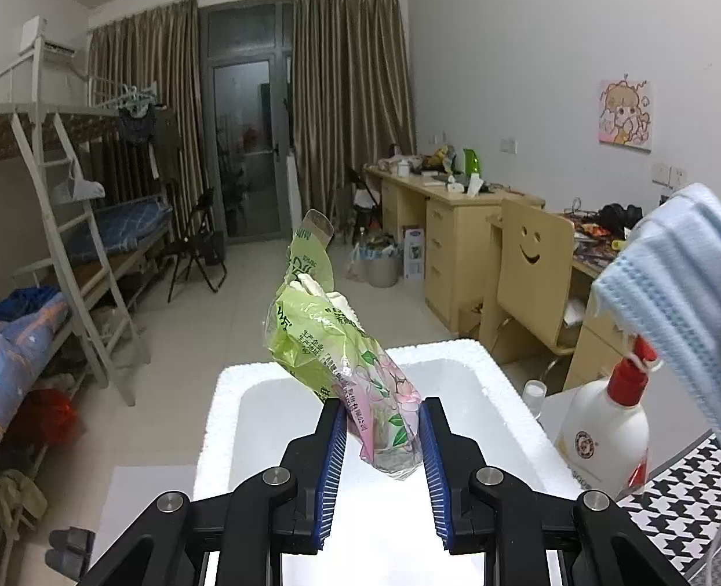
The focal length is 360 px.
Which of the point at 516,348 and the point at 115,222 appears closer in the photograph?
the point at 516,348

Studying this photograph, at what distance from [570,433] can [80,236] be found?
3.276 metres

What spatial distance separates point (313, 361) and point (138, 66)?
3.978m

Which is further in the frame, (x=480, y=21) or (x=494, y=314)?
(x=480, y=21)

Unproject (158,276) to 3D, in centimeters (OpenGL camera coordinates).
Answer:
(-188.5, 17.6, -295.3)

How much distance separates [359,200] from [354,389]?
3.012 m

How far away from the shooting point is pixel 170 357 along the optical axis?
5.966 ft

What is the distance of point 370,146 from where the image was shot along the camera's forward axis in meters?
3.422

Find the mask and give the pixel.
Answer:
(692,319)

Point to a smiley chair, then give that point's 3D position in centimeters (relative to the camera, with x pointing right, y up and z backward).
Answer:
(532,272), at (55.5, 7.2, -105.9)

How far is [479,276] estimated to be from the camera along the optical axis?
177.4cm

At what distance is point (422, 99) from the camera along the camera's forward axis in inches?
120.42

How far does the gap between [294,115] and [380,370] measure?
3.572 metres

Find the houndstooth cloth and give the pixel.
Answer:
[682,503]

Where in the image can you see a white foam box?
(506, 406)

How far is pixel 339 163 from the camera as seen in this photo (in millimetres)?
3398

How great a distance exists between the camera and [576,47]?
45.97 inches

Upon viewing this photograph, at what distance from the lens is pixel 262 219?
3.669m

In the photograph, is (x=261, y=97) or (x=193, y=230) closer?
(x=193, y=230)

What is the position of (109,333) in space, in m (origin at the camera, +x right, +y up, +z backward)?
(-1.386, -0.196, -1.607)

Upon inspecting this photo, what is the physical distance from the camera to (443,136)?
2.805 m
